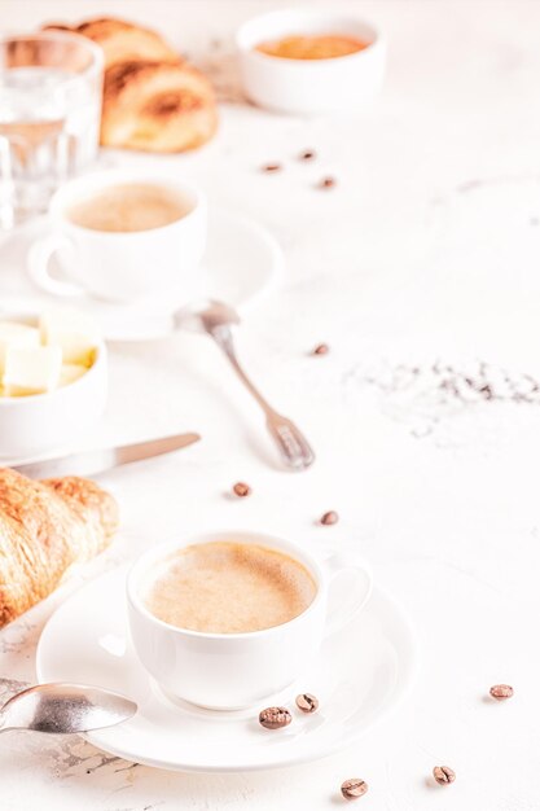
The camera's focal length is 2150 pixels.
Which of the two, the spot at pixel column 214, row 258 or the white saucer at pixel column 228, row 737, is further from the camera?
the spot at pixel column 214, row 258
Which of the two, the spot at pixel column 315, row 93 or the white coffee cup at pixel column 249, row 651, is further from the camera?
the spot at pixel column 315, row 93
Which of the two, the butter knife or the cup of coffee with crema at pixel column 236, row 614, is further from the camera?
the butter knife
Which of the two, the croissant at pixel column 149, row 91 or the silver spoon at pixel column 224, row 340, is further from the camera?
the croissant
Depth to the spot at pixel column 509, row 433, please. Roughly is fine.
1.03 meters
How far apart, point to point, are the white saucer at pixel column 228, row 737 and the cup of coffee with crema at pixel column 236, row 614? Roughly is fine.
0.05 meters
Let me know the depth of the spot at pixel column 18, row 413. Roughly is fine.
1.01 meters
